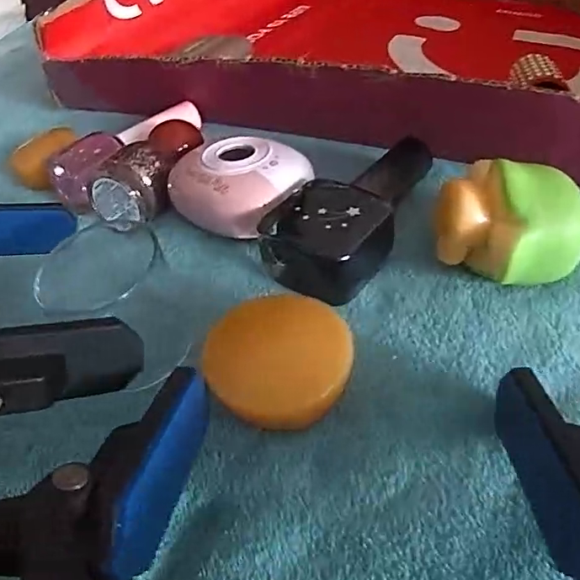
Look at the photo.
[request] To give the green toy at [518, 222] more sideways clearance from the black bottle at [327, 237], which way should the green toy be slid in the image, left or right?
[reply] right
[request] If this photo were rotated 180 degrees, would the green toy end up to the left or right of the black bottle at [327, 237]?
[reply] left
